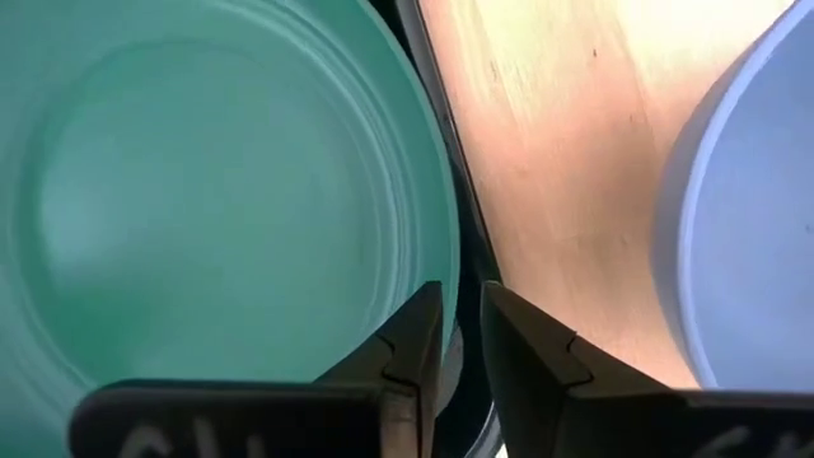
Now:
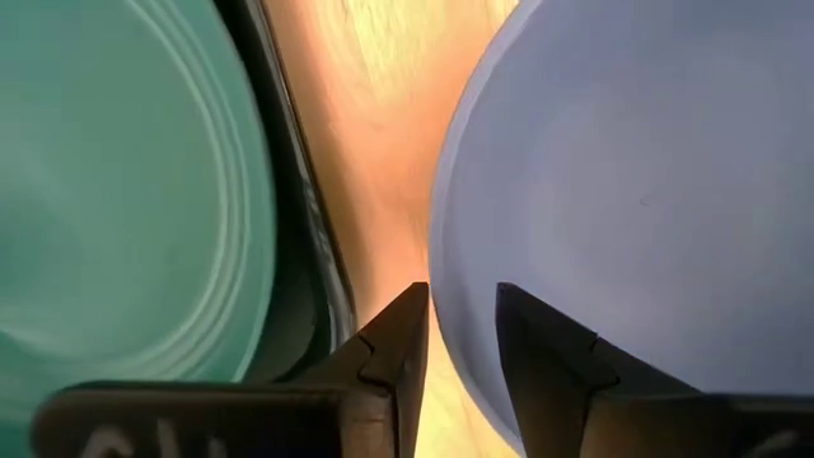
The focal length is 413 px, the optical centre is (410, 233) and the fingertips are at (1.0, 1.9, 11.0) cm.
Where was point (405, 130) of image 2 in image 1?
[551, 174]
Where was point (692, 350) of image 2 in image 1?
out of view
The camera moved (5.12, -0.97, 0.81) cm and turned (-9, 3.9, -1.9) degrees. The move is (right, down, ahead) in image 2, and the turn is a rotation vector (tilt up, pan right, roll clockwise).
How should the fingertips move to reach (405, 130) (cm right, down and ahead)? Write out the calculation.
Match in image 1: (551, 174)
Lens distortion: small
Corrected for the turn = (551, 174) rotated by (9, -3.9, 1.9) degrees = (527, 112)
Disparity in x = 527 − 405 = 122 px
Pixels from centre = 527 − 410 = 117 px
Depth = (focal length × move right − pixels from centre × move ahead) ÷ disparity = (413 × 5.12 − 117 × 0.81) ÷ 122 = (2114.56 − 94.77) ÷ 122 = 2019.79 ÷ 122 = 16.6 cm
Right of the camera = (x − centre x) × depth ÷ focal length = (405 − 410) × 16.6 ÷ 413 = -0.2 cm
Down from the camera = (y − centre y) × depth ÷ focal length = (130 − 233) × 16.6 ÷ 413 = -4.1 cm
From the fingertips = (right, down, depth) − fingertips = (-0.2, -4.1, 16.6) − (1.0, 1.9, 11.0) = (-1.2, -6.0, 5.6) cm
Would closing now pinch that exact spot? no
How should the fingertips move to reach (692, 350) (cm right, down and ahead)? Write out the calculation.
Match in image 1: out of view, so can't triangulate
Estimated depth ≈ 14.3 cm
Right of the camera = (x − centre x) × depth ÷ focal length = (692 − 410) × 14.3 ÷ 413 = 9.8 cm
Down from the camera = (y − centre y) × depth ÷ focal length = (350 − 233) × 14.3 ÷ 413 = 4.1 cm
From the fingertips = (right, down, depth) − fingertips = (9.8, 4.1, 14.3) − (1.0, 1.9, 11.0) = (8.8, 2.2, 3.3) cm
Would closing now pinch that exact spot? no
